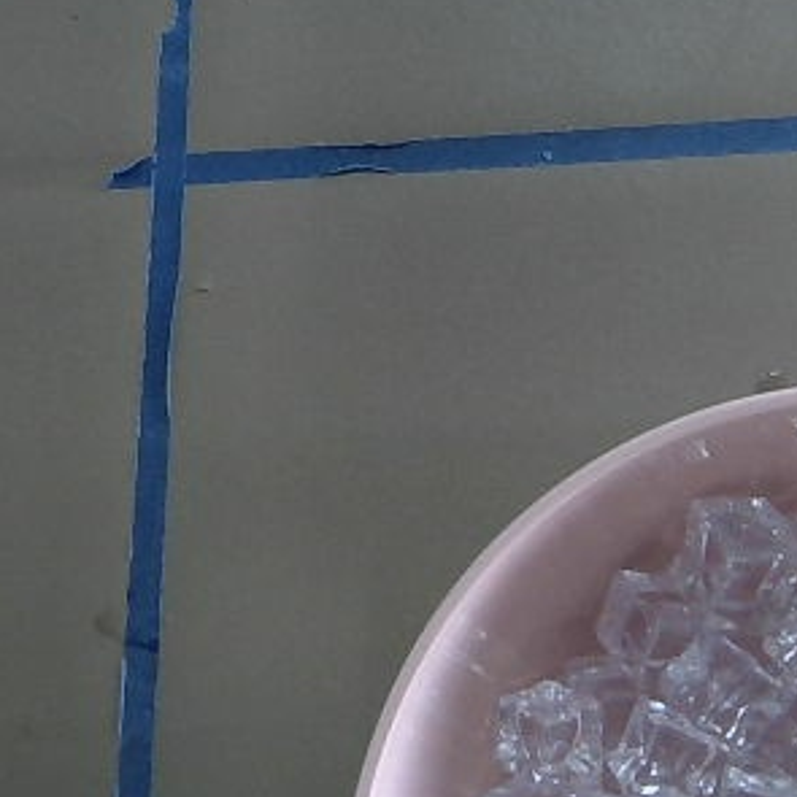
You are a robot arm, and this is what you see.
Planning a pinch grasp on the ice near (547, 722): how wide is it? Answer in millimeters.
The true width of the ice near (547, 722) is 24 mm.
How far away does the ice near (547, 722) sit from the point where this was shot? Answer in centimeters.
The distance from the camera to the ice near (547, 722) is 28.9 cm.
